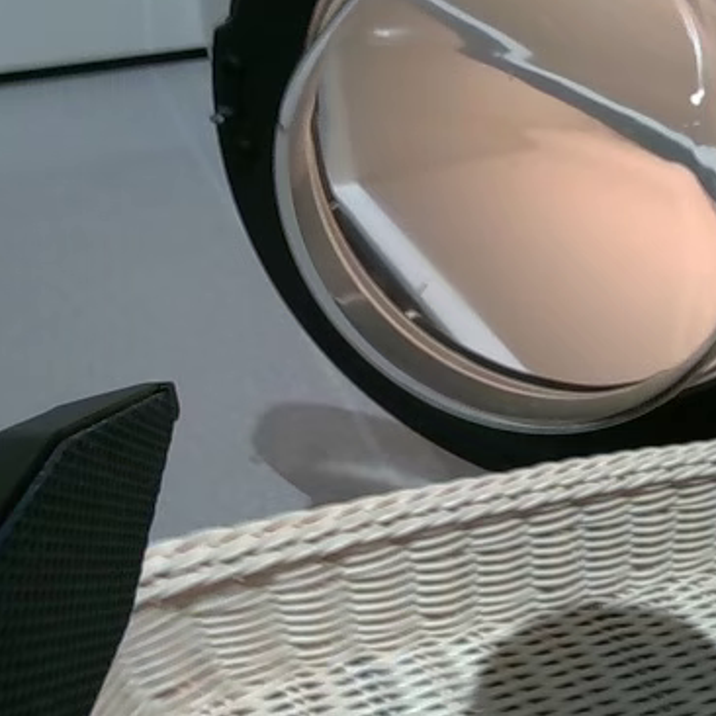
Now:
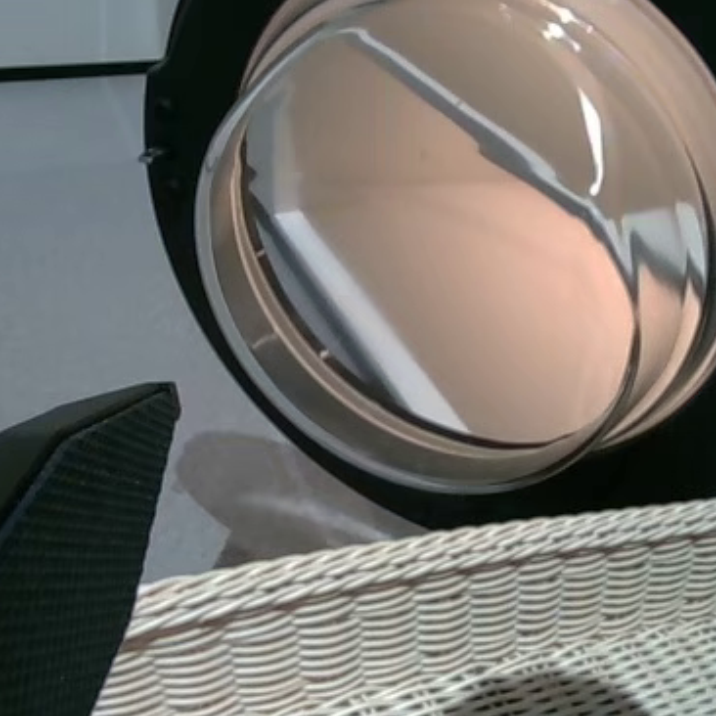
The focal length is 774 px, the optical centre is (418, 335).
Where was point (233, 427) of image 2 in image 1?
[307, 397]
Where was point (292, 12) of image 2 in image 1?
out of view
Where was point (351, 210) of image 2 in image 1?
[430, 150]
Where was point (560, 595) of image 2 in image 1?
[672, 528]
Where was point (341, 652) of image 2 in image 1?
[453, 590]
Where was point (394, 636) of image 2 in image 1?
[505, 573]
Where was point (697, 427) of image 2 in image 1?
out of view
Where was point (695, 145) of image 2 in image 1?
out of view
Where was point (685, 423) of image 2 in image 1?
out of view
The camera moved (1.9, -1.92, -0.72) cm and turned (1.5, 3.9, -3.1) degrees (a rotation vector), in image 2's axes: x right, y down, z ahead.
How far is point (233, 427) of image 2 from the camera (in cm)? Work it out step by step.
Same point in image 1: (307, 397)
Lens distortion: small
Corrected for the turn = (307, 397) rotated by (-1.5, -3.9, 3.1) degrees = (248, 411)
Disparity in y = 411 - 427 = -16 px
Pixels from centre = 411 - 335 = 76 px
Depth = (focal length * move down - pixels from centre * move ahead) / disparity = (774 * (-1.92) - 76 * (-0.72)) / (-16) = (-1486.08 - (-54.72)) / (-16) = -1431.36 / (-16) = 89.5 cm
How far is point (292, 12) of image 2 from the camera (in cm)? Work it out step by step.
Same point in image 1: out of view, so can't triangulate
Depth by eye: about 37.4 cm
